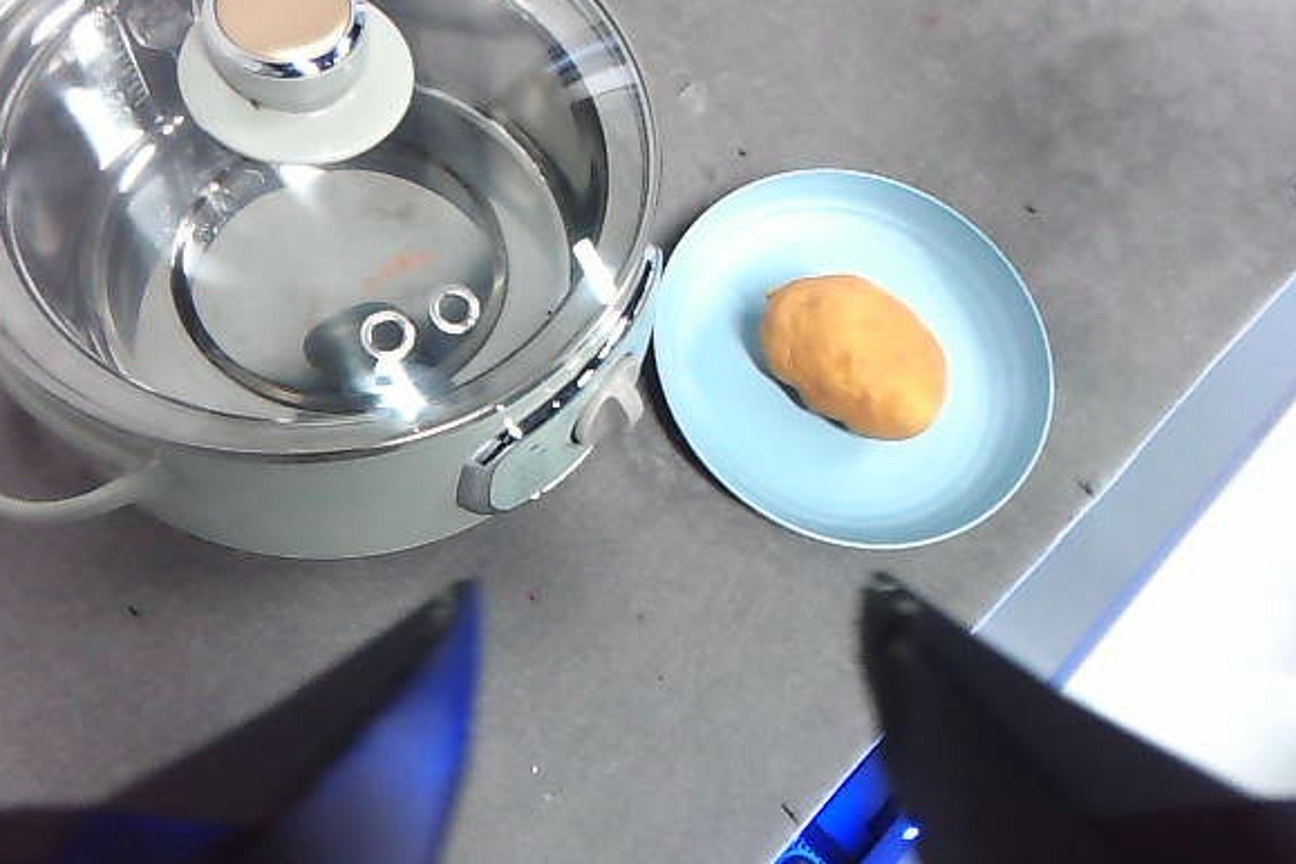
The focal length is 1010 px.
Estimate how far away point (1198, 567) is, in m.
0.497
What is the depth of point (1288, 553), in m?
0.506
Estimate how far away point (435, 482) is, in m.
0.352
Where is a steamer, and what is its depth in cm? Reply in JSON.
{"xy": [276, 502], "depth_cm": 33.7}
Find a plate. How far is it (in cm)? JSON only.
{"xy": [992, 435], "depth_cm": 49.5}
